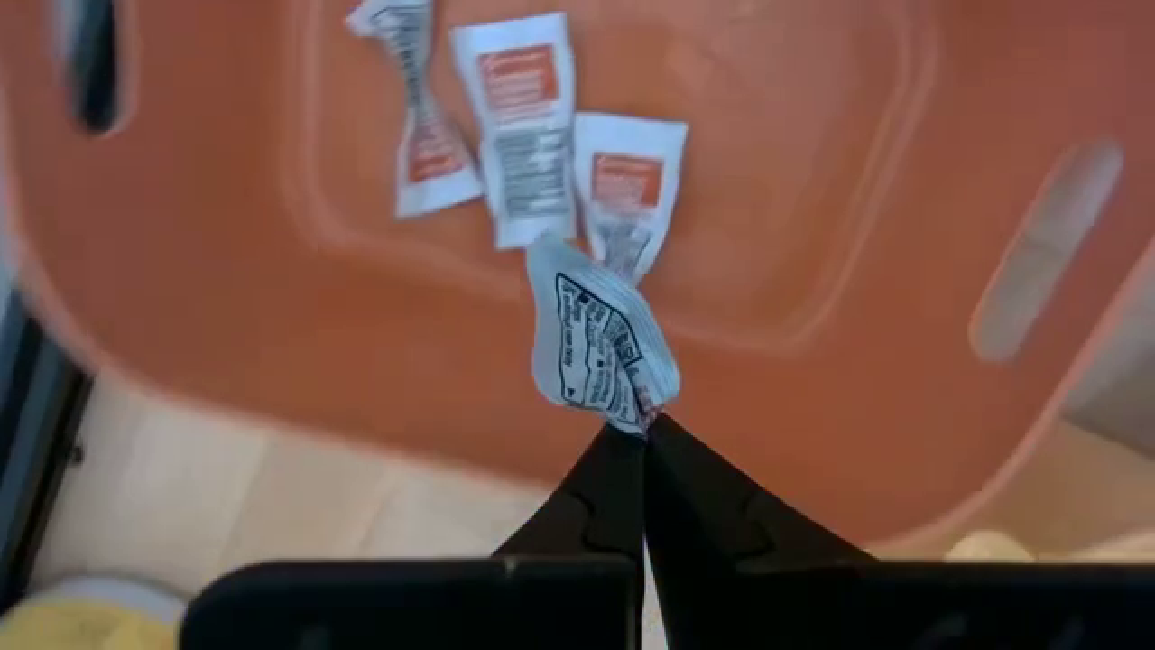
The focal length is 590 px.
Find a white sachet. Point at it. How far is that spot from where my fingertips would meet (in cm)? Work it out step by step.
Where the fingertips would meet: at (636, 433), depth ~ 11.0 cm
White sachet: at (600, 347), depth ~ 10.2 cm
Ahead = object depth - fingertip depth = 10.2 - 11.0 = -0.8 cm
Right of the fingertips ~ -0.7 cm
Down from the fingertips ~ -1.6 cm
Total distance = sqrt(ahead**2 + right**2 + down**2) = sqrt((-0.8)**2 + (-0.7)**2 + (-1.6)**2) = 1.9 cm
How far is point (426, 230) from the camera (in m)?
0.179
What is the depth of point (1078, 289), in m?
0.113
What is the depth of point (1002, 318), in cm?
12.8
